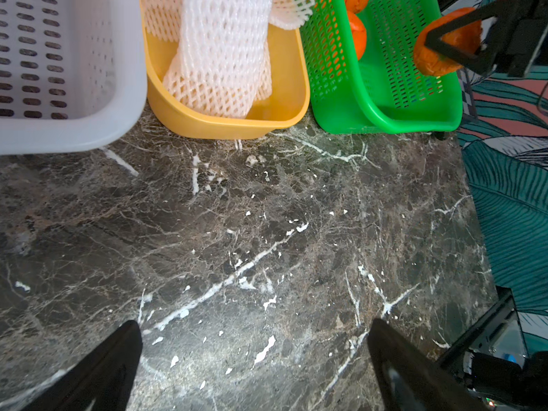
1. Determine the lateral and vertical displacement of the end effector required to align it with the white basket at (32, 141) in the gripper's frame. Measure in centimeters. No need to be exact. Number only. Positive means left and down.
9, -6
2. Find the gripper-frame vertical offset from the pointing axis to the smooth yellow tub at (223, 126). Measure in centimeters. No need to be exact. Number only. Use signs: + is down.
-5
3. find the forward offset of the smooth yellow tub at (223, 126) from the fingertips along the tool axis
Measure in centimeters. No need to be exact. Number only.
14
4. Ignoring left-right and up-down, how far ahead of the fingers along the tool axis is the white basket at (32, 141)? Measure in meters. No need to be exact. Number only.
0.04
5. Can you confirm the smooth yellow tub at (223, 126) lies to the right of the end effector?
No
